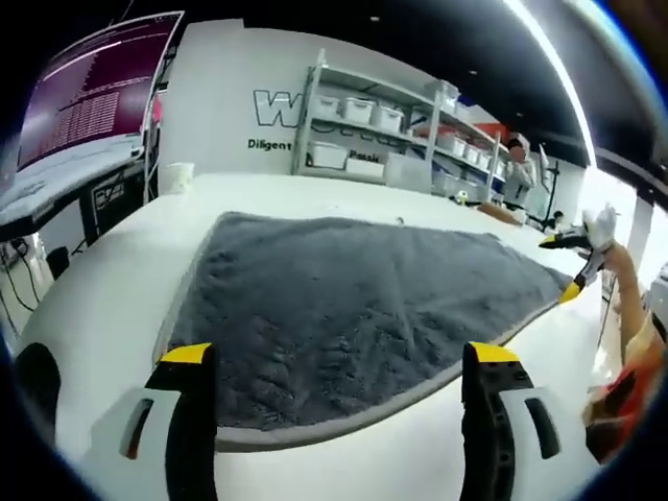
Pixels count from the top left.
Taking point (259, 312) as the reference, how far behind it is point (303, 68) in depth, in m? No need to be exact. 1.9 m
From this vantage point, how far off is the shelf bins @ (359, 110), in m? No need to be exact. 1.9 m
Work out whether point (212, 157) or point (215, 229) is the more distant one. point (212, 157)
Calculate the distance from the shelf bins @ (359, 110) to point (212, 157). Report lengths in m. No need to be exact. 1.8 m
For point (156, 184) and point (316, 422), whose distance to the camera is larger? point (156, 184)
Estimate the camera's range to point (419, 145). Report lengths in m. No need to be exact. 2.7 m
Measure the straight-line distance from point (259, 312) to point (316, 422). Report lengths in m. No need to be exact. 0.1 m
